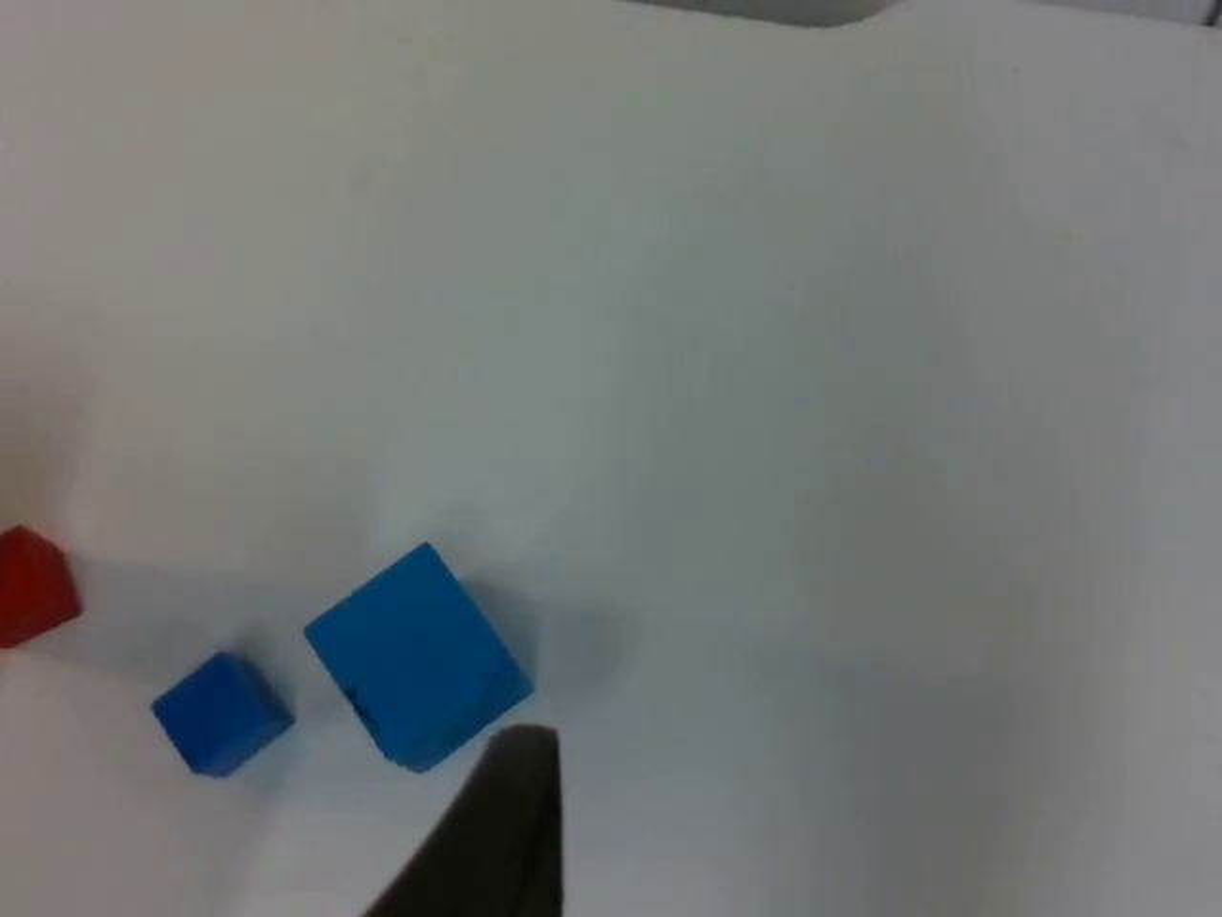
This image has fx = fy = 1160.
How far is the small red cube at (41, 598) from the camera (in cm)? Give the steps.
Physical span ≈ 3.4 cm
Endpoints: (41, 535), (41, 633)
Span in pixels = 633 - 535 = 98 px
Depth = focal length * physical span / span in pixels = 1160 * 3.4 / 98 = 40.2 cm
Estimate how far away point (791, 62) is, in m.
0.488
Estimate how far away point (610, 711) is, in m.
0.398
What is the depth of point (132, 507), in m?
0.433
